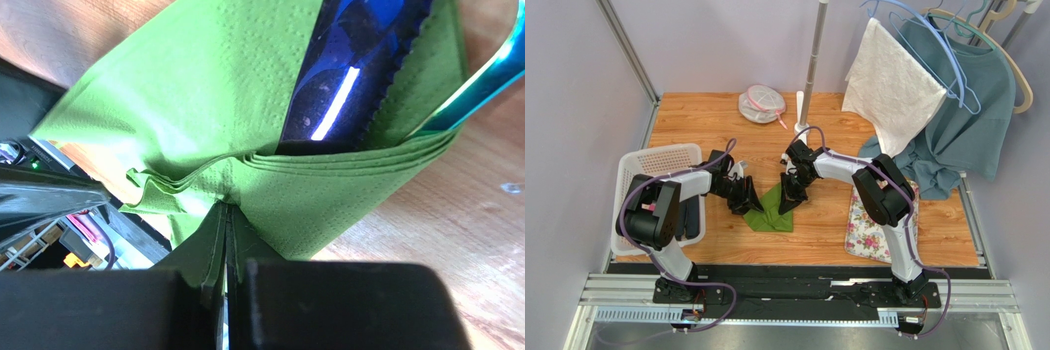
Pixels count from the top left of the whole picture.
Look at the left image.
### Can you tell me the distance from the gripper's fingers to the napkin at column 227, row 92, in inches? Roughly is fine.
~3 inches.

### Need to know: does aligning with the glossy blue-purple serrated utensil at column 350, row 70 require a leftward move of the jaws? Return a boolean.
False

